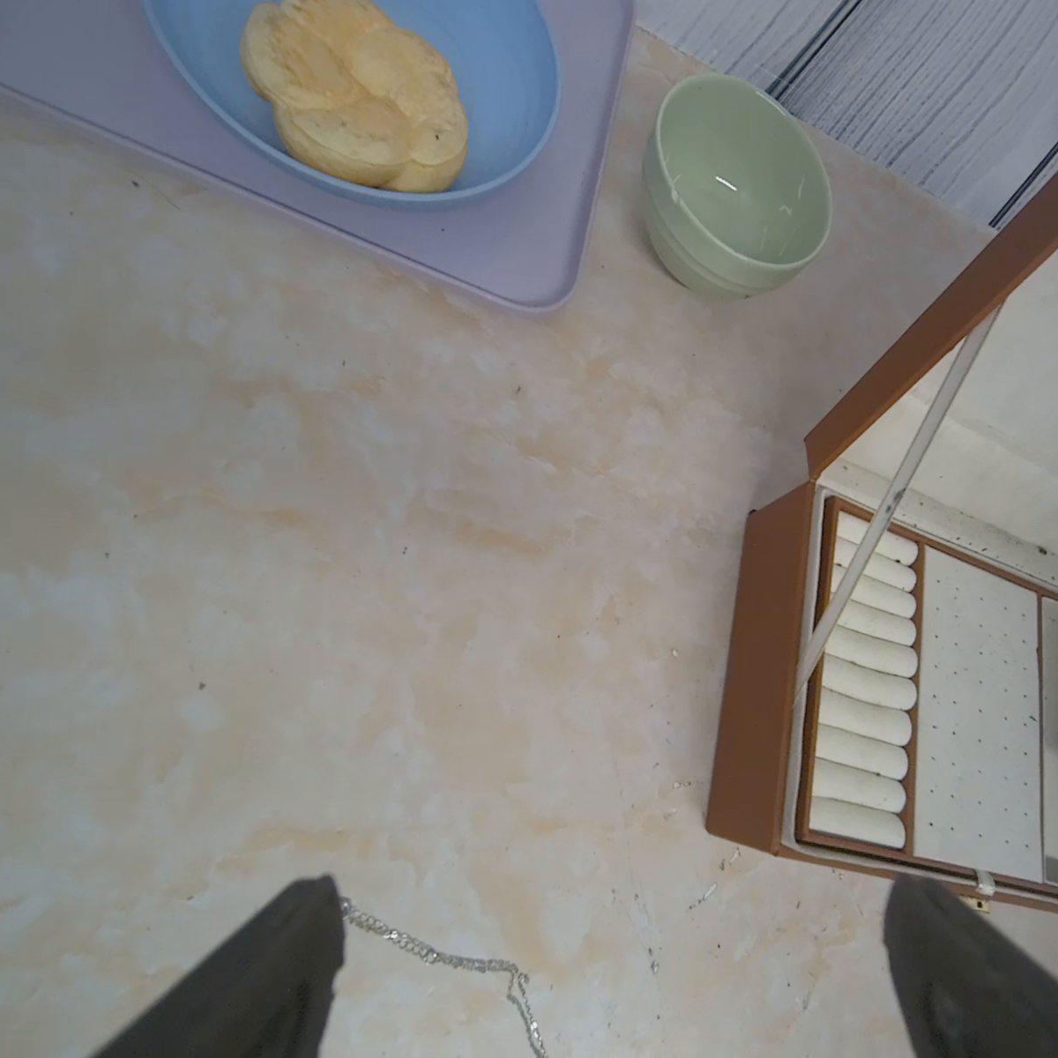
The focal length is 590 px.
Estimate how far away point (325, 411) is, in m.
0.279
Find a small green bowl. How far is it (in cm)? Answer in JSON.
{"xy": [737, 182], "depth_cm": 36.7}
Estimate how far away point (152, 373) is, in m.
0.256
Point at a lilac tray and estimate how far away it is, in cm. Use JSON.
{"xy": [73, 56], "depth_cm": 26.8}
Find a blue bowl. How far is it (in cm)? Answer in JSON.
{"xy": [490, 38], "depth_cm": 34.3}
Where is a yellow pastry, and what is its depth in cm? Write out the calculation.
Pixel: (355, 82)
Edges: (260, 96), (458, 96)
Size in pixels = 458 − 260 = 198 px
Physical size ≈ 8.8 cm
Depth = focal length × physical size / size in pixels = 590 × 8.8 / 198 = 26.2 cm
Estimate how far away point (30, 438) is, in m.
0.237
